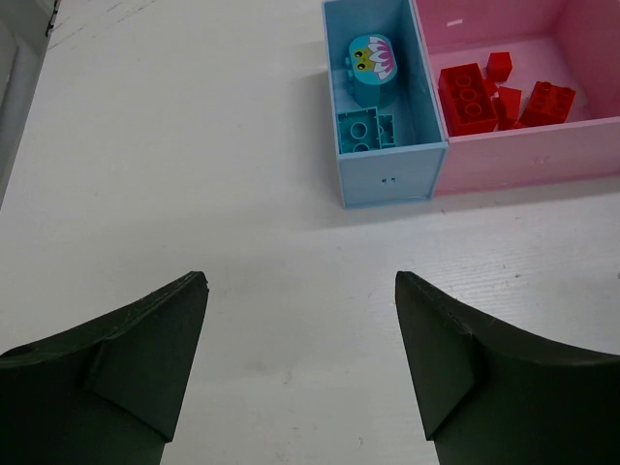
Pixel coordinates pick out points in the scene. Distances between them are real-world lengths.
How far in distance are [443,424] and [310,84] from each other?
1.165 feet

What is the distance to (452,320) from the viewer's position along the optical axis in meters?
0.092

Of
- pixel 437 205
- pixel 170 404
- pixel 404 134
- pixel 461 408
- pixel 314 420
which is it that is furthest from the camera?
pixel 404 134

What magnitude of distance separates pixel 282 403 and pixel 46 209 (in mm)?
296

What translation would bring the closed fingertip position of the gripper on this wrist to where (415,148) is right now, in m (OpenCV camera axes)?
(0.074, -0.075, 0.101)

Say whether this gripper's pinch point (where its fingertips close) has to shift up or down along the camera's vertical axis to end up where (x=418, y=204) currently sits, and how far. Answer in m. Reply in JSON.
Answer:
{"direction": "up", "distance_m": 0.044}

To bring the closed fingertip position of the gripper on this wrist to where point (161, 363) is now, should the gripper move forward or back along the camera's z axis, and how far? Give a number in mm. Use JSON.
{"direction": "back", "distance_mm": 43}

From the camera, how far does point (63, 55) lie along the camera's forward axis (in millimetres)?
458

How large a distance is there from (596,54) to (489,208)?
156 mm

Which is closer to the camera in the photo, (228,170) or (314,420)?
(314,420)

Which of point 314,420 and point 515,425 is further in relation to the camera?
point 314,420

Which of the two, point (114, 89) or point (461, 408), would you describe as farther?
point (114, 89)

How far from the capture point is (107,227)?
0.349 metres

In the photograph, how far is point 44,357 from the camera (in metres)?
0.068

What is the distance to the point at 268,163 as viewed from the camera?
35.2 cm

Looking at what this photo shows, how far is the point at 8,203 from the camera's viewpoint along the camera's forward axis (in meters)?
0.376

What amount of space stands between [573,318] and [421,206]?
0.134 metres

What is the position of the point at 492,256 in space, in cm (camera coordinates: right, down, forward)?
(13.8, 1.4, 29.0)

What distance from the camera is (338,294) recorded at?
29.4 cm

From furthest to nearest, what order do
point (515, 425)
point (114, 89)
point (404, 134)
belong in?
1. point (114, 89)
2. point (404, 134)
3. point (515, 425)

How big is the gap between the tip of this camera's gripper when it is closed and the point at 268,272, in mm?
163

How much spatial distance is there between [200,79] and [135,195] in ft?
0.482

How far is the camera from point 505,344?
0.075 metres

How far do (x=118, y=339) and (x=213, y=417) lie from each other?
0.710 feet

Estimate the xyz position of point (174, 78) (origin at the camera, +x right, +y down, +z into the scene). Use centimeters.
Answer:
(-15.2, -17.5, 41.4)

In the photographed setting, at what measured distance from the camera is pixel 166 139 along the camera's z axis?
0.382 meters

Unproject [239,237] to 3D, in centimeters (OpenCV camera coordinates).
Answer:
(-6.3, 0.0, 32.6)
